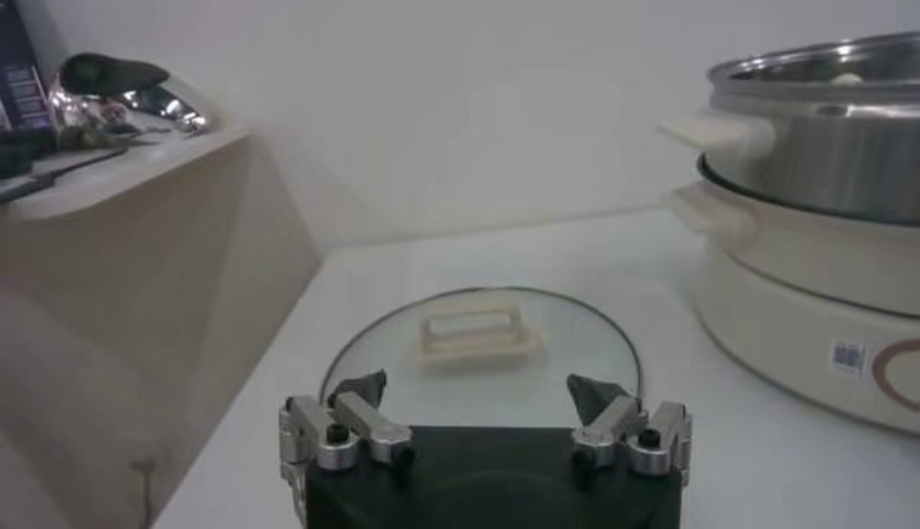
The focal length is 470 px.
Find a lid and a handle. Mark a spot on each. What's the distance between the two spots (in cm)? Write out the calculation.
Lid: at (477, 350), depth ≈ 39.5 cm
Handle: at (720, 132), depth ≈ 30.5 cm
Difference in the image plane ≈ 22.0 cm
Depth difference = 39.5 − 30.5 = 9.0 cm
Distance = √(difference in the image plane² + depth difference²) = √(22.0² + 9.0²) = 23.8 cm
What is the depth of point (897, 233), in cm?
25.6
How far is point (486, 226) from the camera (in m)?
0.717
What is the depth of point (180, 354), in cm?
85.1
